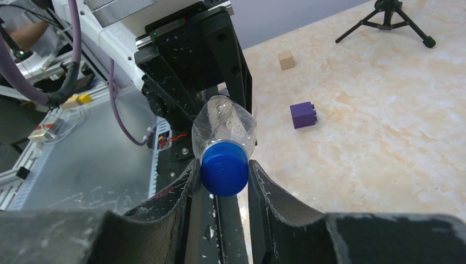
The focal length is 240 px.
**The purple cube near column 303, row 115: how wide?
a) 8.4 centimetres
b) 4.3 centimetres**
b

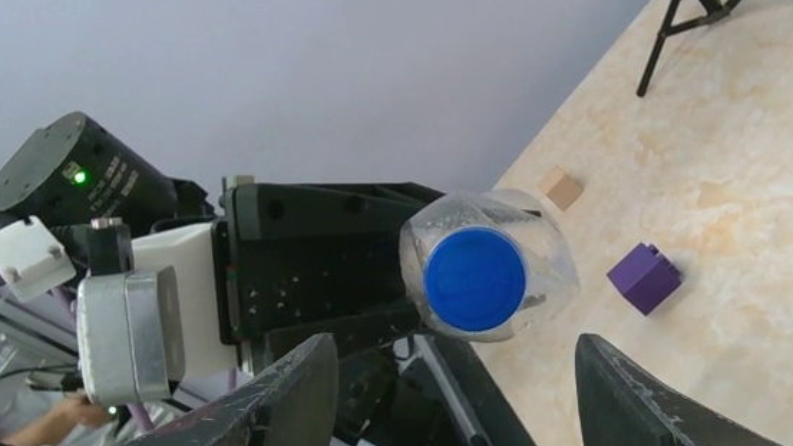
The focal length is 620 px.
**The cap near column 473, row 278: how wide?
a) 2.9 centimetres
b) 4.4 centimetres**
a

